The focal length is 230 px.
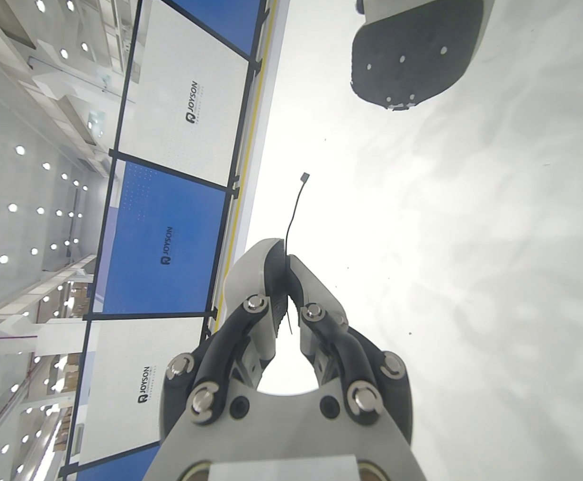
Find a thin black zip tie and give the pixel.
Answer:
[293, 213]

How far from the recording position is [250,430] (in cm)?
5.1

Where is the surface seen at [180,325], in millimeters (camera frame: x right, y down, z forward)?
(-1175, 900, 2133)

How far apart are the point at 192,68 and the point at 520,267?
8.911 ft

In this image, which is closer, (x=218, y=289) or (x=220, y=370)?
(x=220, y=370)

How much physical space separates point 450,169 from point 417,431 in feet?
0.696

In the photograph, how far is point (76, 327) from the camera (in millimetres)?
3465

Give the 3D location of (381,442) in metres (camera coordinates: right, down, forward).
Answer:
(0.023, 0.051, 0.050)

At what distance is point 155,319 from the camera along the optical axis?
200.1cm

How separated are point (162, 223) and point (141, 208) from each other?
0.681 feet

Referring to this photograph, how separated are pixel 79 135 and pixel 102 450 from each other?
5174 millimetres

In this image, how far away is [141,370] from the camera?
1.933 m

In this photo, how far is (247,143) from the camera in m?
2.311

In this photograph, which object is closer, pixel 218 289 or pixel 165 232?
pixel 165 232

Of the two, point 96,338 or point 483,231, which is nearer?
point 483,231

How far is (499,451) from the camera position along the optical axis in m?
0.119

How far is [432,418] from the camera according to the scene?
152 millimetres

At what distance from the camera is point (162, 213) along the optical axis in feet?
6.629
